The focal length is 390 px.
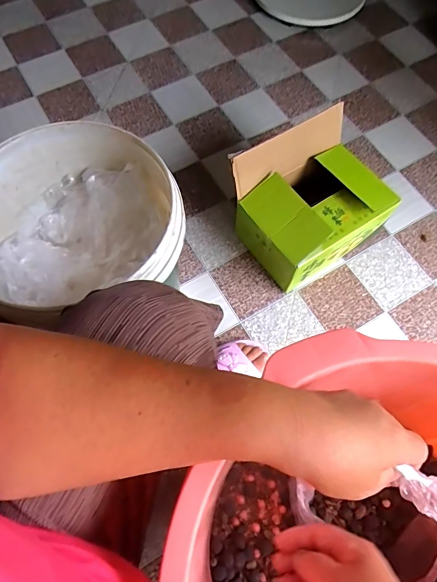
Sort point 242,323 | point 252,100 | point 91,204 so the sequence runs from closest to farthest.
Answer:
point 91,204 < point 242,323 < point 252,100

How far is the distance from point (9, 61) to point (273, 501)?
46.26 inches

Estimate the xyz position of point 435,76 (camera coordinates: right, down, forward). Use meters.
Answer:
(0.615, -0.609, 1.105)

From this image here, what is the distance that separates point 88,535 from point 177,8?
1.424m

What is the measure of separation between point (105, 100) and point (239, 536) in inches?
41.73

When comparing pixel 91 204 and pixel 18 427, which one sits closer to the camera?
pixel 18 427

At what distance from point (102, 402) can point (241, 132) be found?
950 millimetres

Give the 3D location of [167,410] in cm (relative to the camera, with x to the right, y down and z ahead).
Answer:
(-3.2, 7.5, 24.7)

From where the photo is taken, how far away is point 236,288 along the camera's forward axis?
855 millimetres

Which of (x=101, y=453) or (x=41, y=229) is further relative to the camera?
(x=41, y=229)

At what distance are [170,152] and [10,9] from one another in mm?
621

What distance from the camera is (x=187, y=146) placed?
0.991 metres

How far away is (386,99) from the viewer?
107.3cm

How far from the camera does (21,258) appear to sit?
588mm

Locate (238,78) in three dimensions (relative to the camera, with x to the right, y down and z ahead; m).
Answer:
(0.058, -0.609, 1.113)

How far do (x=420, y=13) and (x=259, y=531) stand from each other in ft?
5.192

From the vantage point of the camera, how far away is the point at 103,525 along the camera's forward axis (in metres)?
0.317

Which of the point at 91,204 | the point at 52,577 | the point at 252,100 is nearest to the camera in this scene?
the point at 52,577

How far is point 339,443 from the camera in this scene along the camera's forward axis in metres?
0.243

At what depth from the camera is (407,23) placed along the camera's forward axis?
125.0 cm

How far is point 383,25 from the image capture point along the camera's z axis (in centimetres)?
123.1

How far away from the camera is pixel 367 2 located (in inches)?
48.29

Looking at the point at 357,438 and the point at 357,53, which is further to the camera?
the point at 357,53
